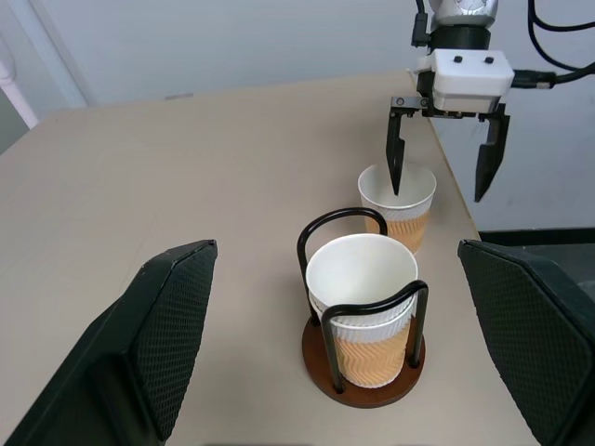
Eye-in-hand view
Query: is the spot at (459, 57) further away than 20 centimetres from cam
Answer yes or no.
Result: Yes
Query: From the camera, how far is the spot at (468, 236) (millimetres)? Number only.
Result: 385
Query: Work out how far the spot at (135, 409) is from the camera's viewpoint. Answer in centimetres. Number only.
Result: 6.2
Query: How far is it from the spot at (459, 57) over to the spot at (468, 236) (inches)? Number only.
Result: 7.7
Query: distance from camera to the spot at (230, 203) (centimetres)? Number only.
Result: 47.7
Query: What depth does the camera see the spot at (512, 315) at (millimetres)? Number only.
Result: 78
